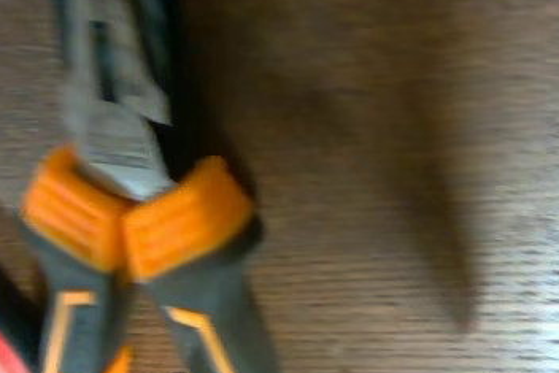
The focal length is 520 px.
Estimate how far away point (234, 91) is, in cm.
9.1
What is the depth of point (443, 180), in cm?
9.2
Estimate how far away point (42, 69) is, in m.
0.09
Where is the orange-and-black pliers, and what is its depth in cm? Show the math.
Location: (140, 218)
Opposite edges: (27, 226), (251, 203)
Size in the image = √((251 − 27)² + (226 − 203)²) = 225 px
True size ≈ 3.9 cm
Depth = focal length × true size ÷ size in the image = 520 × 3.9 ÷ 225 = 9.0 cm
